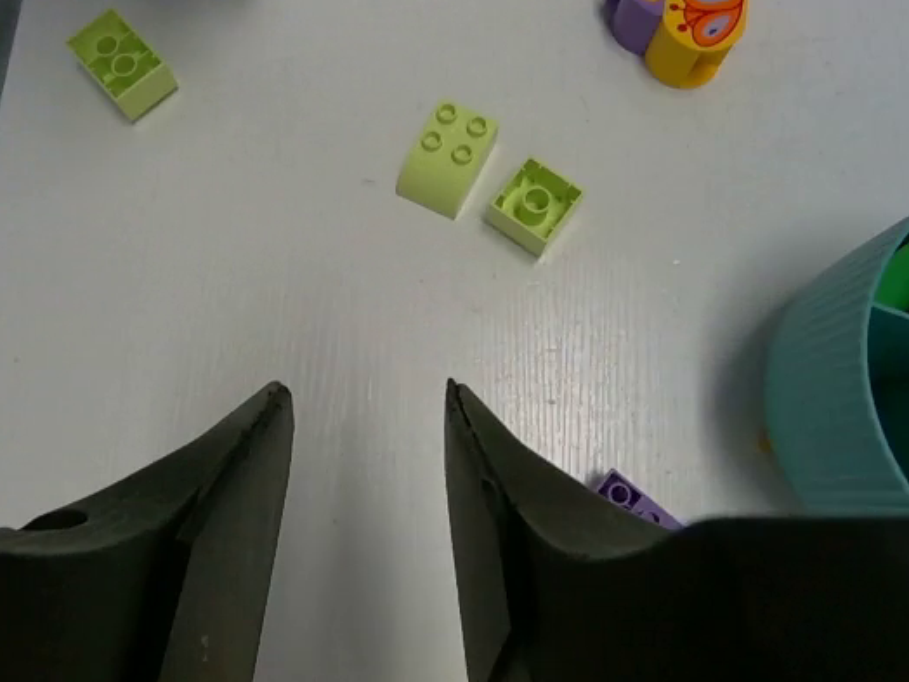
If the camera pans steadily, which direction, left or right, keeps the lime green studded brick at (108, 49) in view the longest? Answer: left
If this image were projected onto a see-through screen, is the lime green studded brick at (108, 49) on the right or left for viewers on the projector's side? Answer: left
